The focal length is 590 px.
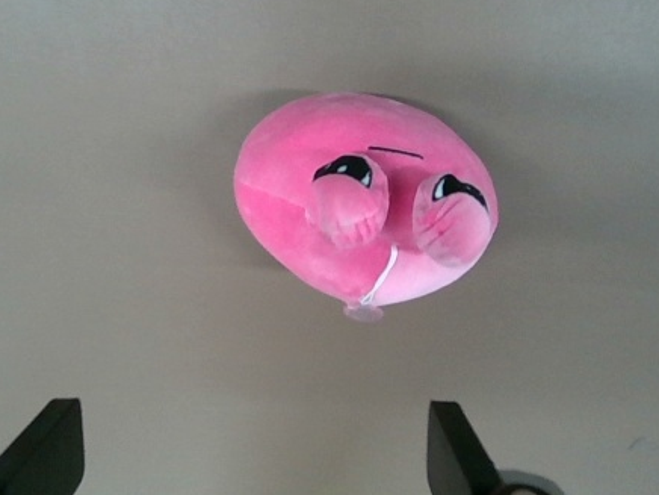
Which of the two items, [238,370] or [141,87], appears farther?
[238,370]

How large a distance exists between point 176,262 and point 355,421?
239 millimetres

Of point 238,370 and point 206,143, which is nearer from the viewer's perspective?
point 206,143

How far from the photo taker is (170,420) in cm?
58.5

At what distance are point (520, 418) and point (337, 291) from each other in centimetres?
30.2

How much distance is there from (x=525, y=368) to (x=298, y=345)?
8.60 inches

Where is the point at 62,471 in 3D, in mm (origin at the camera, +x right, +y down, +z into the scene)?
(-65, 54, 140)

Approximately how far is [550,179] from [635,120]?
0.268 ft

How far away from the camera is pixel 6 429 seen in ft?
1.905

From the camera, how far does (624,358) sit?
1.903 feet

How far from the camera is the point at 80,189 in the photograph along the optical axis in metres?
0.493

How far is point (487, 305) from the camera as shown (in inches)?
21.74

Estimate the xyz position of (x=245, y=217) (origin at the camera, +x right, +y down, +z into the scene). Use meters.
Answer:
(-0.062, -0.023, 0.431)

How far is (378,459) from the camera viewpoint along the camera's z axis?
0.613 m

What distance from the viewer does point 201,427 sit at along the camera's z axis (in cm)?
58.9

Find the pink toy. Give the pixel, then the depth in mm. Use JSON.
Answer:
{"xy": [363, 202], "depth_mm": 311}

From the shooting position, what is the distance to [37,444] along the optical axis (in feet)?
0.414

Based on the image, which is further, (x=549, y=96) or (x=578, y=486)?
(x=578, y=486)
